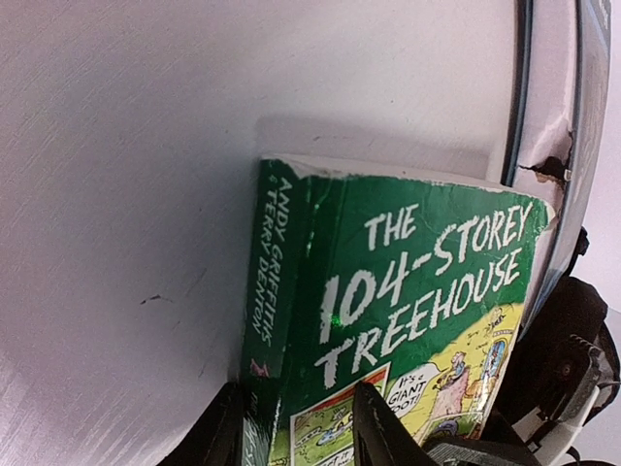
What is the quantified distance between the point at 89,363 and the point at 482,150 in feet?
0.590

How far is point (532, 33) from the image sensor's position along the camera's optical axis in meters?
0.135

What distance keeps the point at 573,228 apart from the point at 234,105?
10.59 inches

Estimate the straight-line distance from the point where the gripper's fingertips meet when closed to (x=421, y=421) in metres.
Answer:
0.066

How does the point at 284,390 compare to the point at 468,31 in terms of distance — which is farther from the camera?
the point at 468,31

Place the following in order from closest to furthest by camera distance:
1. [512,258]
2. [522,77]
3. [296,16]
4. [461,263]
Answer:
[296,16], [461,263], [512,258], [522,77]

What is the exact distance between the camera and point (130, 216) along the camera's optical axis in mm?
65

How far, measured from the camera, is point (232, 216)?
0.261 ft

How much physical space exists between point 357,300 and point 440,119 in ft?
0.270

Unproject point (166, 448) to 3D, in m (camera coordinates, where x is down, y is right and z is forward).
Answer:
(0.075, -0.046, 0.089)

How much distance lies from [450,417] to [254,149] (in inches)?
5.88

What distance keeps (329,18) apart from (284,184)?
0.048 meters

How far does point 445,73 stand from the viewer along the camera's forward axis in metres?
0.112

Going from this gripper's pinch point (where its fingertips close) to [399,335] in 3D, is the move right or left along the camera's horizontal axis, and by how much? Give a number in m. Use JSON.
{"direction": "right", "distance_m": 0.029}

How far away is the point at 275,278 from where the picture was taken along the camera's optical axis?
0.075 m

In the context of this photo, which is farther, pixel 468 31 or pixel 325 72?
pixel 468 31

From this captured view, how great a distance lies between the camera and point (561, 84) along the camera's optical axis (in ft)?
0.405

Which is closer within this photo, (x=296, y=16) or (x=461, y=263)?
(x=296, y=16)

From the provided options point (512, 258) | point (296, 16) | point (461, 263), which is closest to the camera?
point (296, 16)

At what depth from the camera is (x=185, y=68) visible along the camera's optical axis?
0.062 meters

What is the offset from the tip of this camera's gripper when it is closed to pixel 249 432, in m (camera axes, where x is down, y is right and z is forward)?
(0.011, -0.016, -0.007)

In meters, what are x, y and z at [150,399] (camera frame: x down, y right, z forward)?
(0.050, -0.044, 0.080)

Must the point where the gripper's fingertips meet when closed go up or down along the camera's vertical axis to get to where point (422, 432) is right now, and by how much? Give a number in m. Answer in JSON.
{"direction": "down", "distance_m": 0.041}

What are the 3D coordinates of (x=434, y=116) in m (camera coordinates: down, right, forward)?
(-0.042, 0.050, 0.115)

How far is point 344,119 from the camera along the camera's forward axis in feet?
0.296

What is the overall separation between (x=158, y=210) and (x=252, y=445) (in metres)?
0.074

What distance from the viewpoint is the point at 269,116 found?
0.077 metres
